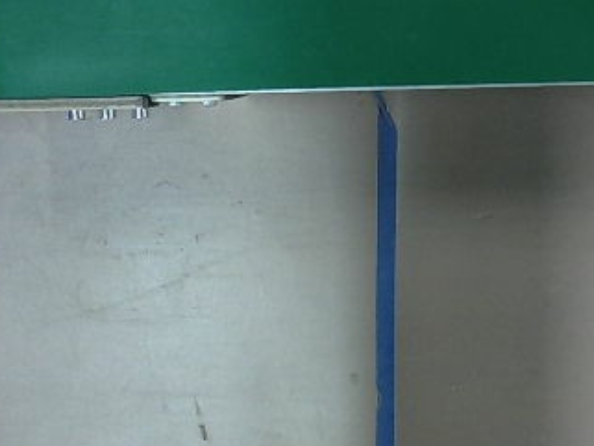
the spot at pixel (x=520, y=326) depth estimate = 0.460 meters
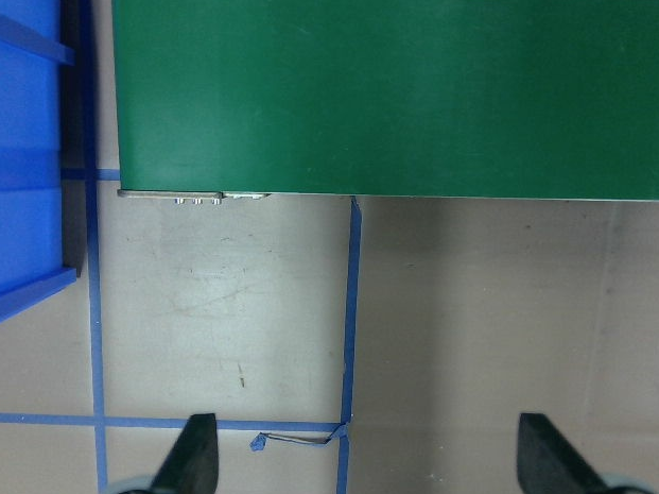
the spot at pixel (x=62, y=413) depth estimate = 0.479 meters
